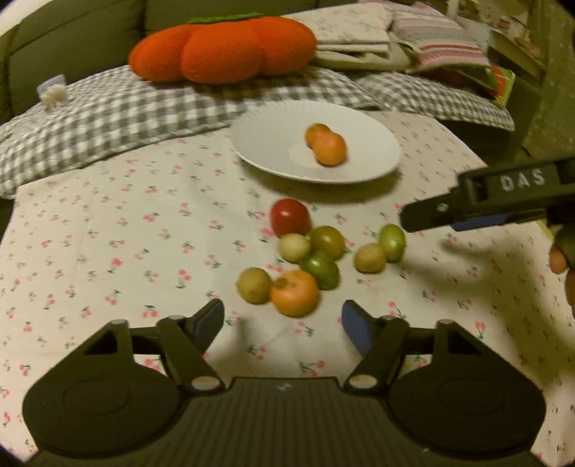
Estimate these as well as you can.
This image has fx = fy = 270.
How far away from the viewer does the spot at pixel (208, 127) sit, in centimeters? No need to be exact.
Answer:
36 centimeters
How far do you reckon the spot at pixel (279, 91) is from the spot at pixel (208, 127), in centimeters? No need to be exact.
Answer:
14 centimeters
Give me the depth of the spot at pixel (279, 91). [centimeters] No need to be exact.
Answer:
40 centimeters
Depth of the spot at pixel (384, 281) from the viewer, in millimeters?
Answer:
220 millimeters
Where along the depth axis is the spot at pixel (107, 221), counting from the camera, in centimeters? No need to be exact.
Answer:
26 centimeters
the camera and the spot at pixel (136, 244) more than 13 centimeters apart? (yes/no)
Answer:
yes
